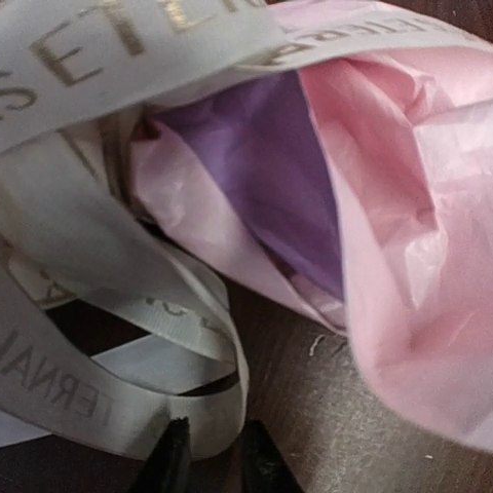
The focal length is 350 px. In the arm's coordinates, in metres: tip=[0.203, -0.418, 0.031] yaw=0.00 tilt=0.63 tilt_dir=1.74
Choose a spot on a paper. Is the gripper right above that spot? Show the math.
Paper: pixel (429, 236)
Where the gripper would land: (221, 421)
Gap right in the picture ≈ 0.047 m
Gap up in the picture ≈ 0.049 m
Picture right, in the arm's axes = (cos(yaw), sin(yaw)) = (cos(0.00), sin(0.00)) = (1.000, 0.000)
Picture up, in the arm's axes = (-sin(yaw), cos(yaw)) = (0.000, 1.000)
Move = gap right × picture right + gap up × picture up = 0.047 × (1.000, 0.000) + 0.049 × (0.000, 1.000) = (0.047, 0.049) m
Target = tip + move = (0.203, -0.418) + (0.047, 0.049) = (0.250, -0.369) m
Distance to move = √(0.047² + 0.049²) = 0.068 m
Lined up (within 0.02 m)? 0.068 ≥ 0.02, so no
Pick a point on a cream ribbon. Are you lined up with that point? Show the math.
Cream ribbon: pixel (29, 266)
Where the gripper would land: (221, 421)
Gap right in the picture ≈ -0.033 m
Gap up in the picture ≈ 0.044 m
Picture right, in the arm's axes = (cos(yaw), sin(yaw)) = (cos(0.00), sin(0.00)) = (1.000, 0.000)
Picture up, in the arm's axes = (-sin(yaw), cos(yaw)) = (0.000, 1.000)
Move = gap right × picture right + gap up × picture up = -0.033 × (1.000, 0.000) + 0.044 × (0.000, 1.000) = (-0.033, 0.044) m
Target = tip + move = (0.203, -0.418) + (-0.033, 0.044) = (0.170, -0.374) m
Distance to move = √((-0.033)² + 0.044²) = 0.055 m
Lined up (within 0.02 m)? 0.055 ≥ 0.02, so no
